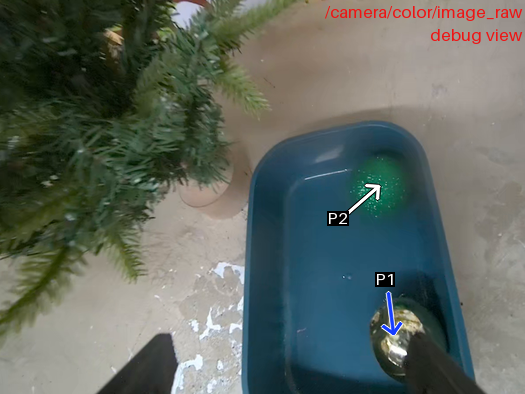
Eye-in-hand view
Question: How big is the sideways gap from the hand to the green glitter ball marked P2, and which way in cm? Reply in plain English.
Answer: Probably 8.2 centimetres to the right.

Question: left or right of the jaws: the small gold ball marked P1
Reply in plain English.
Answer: Right.

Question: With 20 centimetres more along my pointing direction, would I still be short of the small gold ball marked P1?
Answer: no

